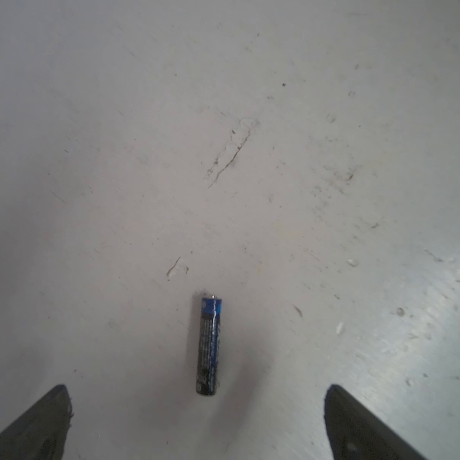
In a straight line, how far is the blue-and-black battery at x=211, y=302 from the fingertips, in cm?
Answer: The blue-and-black battery at x=211, y=302 is 4.5 cm away.
